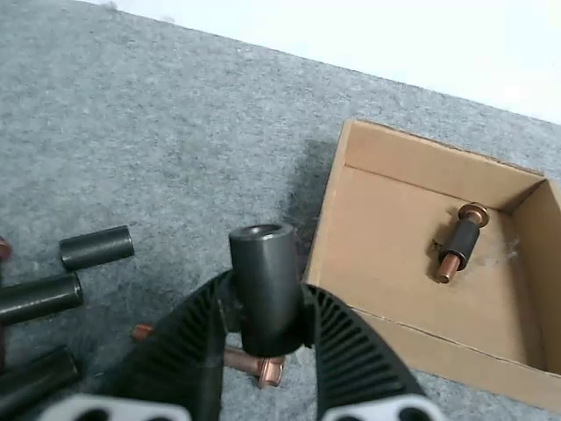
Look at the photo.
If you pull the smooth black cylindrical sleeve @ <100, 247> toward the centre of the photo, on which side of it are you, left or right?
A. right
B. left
A. right
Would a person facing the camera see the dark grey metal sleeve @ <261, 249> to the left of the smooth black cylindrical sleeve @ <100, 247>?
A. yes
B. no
A. yes
